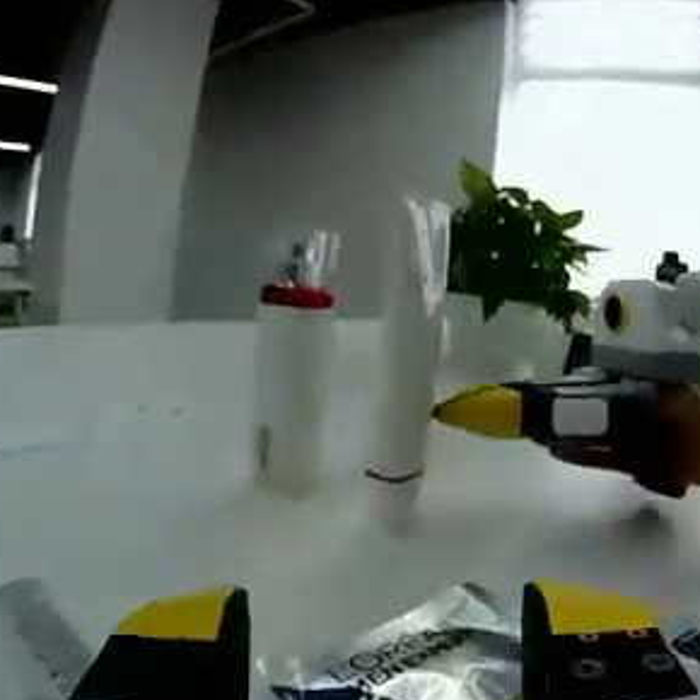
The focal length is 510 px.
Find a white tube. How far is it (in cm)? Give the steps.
Pixel: (416, 247)
Edges: (379, 360), (436, 365)
Size in pixels = sqrt((436 - 379)**2 + (365 - 360)**2) = 57 px
Real size ~ 3.0 cm
Depth = focal length * real size / size in pixels = 510 * 3.0 / 57 = 26.8 cm
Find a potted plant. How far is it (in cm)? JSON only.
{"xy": [512, 307], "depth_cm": 84.4}
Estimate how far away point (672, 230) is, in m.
1.862
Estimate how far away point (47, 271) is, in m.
2.300
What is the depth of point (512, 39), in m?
2.168
